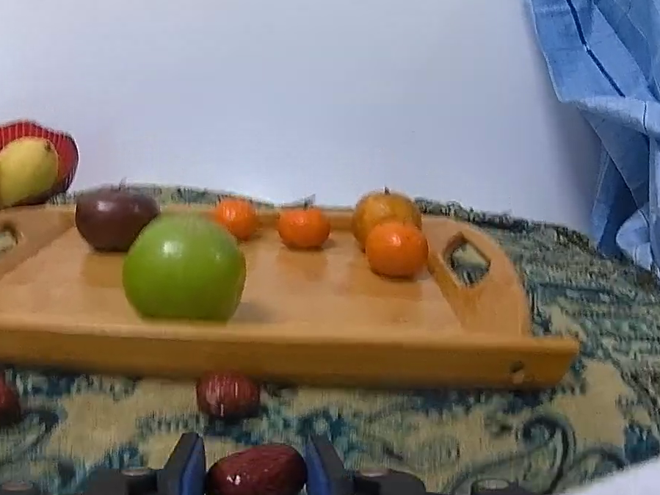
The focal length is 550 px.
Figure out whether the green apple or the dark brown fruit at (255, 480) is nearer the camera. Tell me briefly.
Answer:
The dark brown fruit is nearer the lens.
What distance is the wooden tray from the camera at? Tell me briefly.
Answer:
It's roughly 22.9 cm from the lens.
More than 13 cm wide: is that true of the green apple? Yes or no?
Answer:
No.
